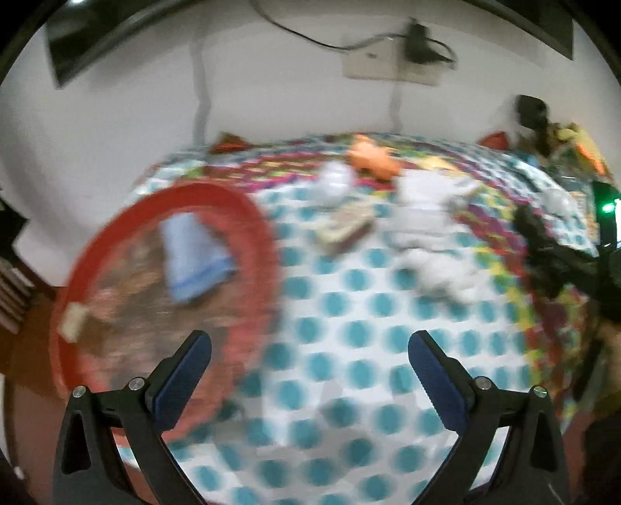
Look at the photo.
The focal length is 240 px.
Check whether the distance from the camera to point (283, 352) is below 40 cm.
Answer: yep
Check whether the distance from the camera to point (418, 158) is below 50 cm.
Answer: yep
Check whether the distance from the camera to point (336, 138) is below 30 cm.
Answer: nope
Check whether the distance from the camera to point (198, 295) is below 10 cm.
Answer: nope
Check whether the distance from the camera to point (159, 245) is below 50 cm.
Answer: yep
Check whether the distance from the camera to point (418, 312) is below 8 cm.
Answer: nope
